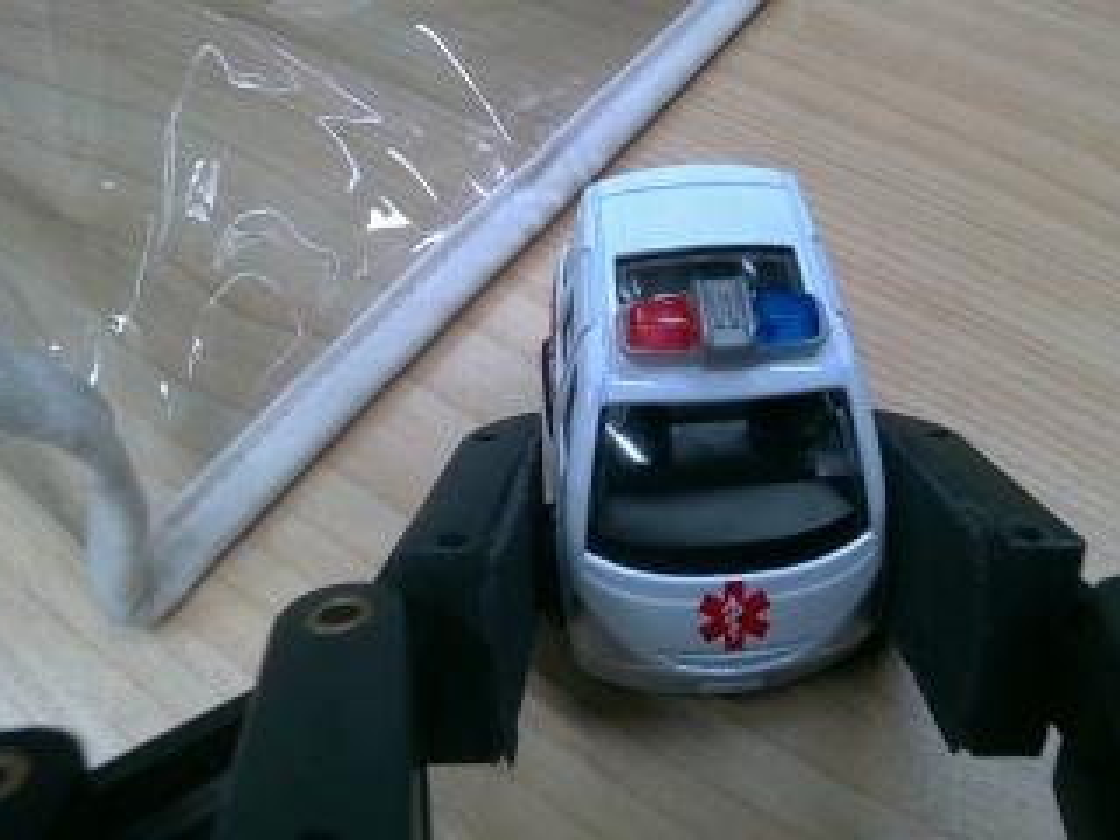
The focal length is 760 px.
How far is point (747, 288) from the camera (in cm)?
8.2
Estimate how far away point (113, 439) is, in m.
0.09
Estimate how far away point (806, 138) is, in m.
0.16
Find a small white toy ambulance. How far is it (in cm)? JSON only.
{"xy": [708, 404], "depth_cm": 8.0}
